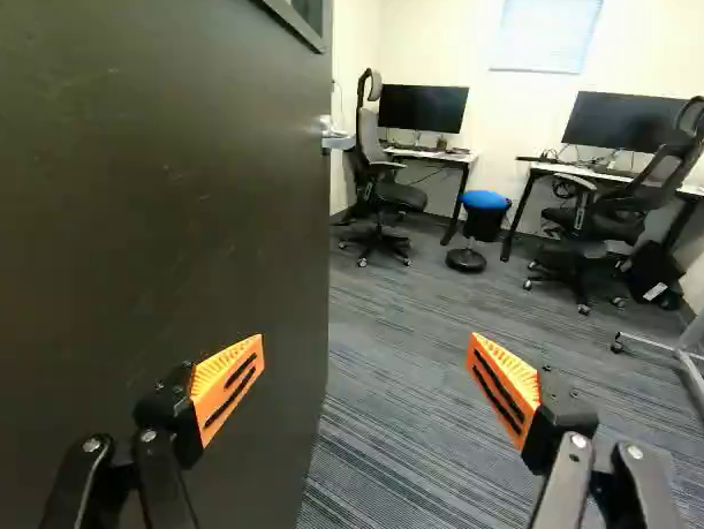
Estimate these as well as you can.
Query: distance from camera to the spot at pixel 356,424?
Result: It's roughly 1056 millimeters from the lens.
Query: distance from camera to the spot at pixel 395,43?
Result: It's roughly 2656 millimeters from the lens.
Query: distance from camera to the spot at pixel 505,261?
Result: It's roughly 2391 millimeters from the lens.
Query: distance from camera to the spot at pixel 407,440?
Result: It's roughly 1007 millimeters from the lens.
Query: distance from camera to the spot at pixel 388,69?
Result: It's roughly 2767 millimeters from the lens.
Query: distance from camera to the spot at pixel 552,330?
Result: It's roughly 1598 millimeters from the lens.
